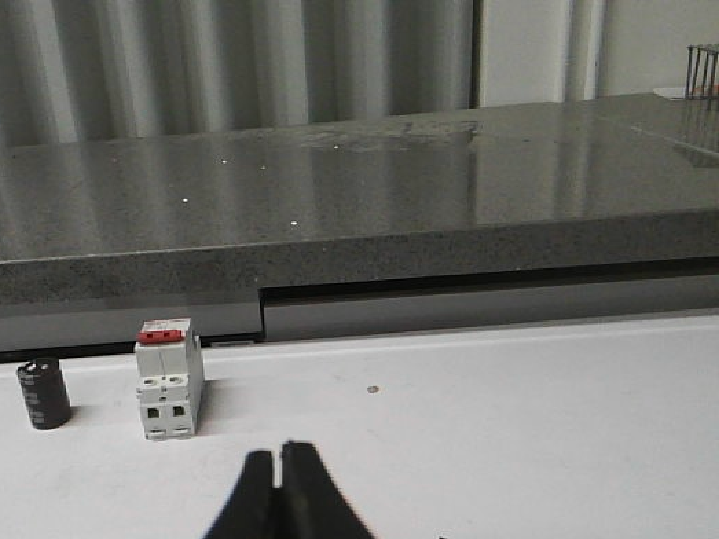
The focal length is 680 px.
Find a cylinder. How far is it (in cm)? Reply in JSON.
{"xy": [41, 384], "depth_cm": 48.5}
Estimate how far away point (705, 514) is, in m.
0.367
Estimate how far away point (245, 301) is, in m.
0.580
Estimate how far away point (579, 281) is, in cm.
57.2
